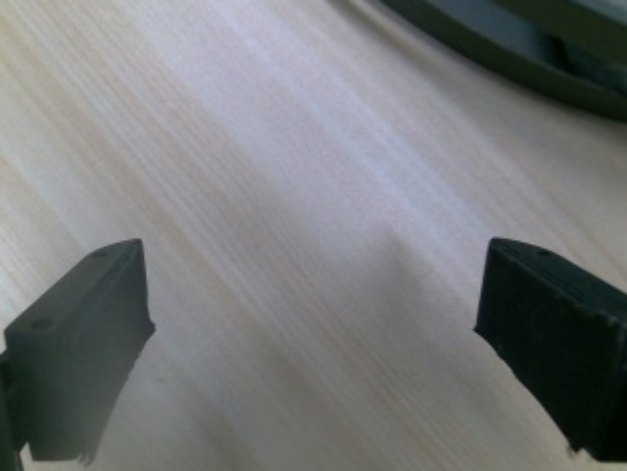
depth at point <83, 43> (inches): 5
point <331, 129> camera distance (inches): 5
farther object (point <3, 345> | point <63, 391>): point <3, 345>
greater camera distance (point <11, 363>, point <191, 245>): point <191, 245>
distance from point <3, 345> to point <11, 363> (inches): 4
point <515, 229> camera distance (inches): 6
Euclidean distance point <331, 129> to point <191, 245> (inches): 2
